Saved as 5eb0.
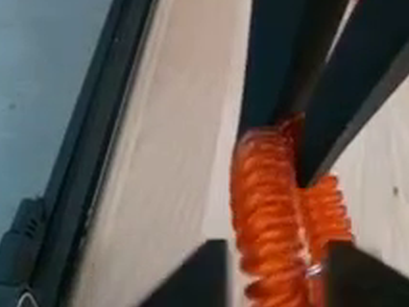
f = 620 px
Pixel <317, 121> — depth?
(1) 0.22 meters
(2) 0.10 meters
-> 2
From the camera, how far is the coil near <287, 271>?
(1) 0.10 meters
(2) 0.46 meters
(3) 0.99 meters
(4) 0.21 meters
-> 1
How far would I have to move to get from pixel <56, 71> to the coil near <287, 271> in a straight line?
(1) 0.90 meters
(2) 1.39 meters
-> 2
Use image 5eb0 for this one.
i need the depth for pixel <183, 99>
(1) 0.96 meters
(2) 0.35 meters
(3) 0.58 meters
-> 2
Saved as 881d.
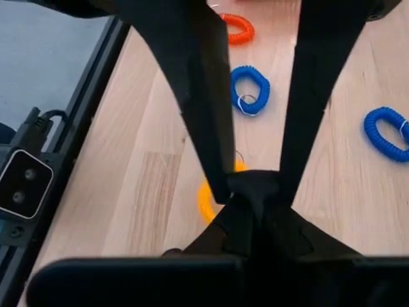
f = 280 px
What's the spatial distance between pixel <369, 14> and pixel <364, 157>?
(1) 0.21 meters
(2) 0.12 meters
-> 1
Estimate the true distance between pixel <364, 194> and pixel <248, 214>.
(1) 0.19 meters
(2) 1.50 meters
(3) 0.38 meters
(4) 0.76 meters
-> 1
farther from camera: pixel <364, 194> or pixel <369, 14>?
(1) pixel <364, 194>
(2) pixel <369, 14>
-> 1
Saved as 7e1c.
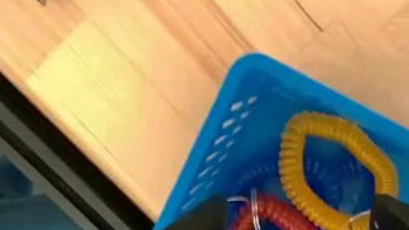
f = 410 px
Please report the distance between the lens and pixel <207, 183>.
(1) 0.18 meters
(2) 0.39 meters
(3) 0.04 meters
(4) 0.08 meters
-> 1
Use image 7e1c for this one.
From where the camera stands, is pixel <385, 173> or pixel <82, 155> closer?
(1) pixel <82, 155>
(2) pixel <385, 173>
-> 2
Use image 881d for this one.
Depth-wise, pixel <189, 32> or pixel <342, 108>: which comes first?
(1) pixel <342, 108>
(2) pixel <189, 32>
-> 2
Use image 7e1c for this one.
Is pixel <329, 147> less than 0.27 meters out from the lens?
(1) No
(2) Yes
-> 2
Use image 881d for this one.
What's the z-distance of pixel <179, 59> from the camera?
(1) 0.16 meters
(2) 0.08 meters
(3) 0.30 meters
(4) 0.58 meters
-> 2
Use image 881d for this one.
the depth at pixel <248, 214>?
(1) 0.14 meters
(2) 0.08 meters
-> 2
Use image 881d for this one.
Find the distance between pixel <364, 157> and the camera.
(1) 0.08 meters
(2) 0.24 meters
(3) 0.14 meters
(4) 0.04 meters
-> 2
